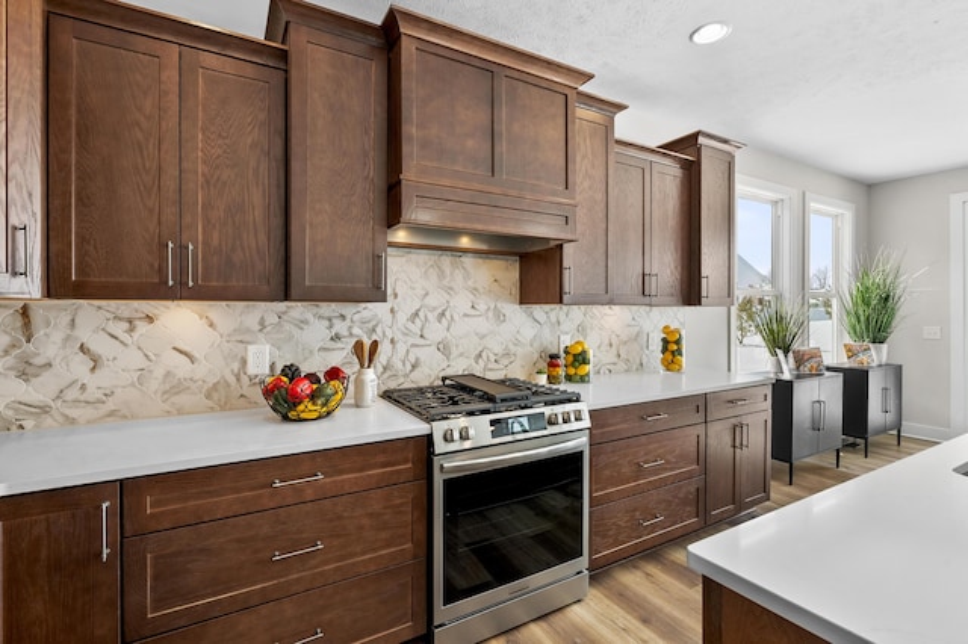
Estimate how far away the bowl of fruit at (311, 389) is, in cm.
185.8
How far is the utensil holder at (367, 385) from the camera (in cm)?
212.9
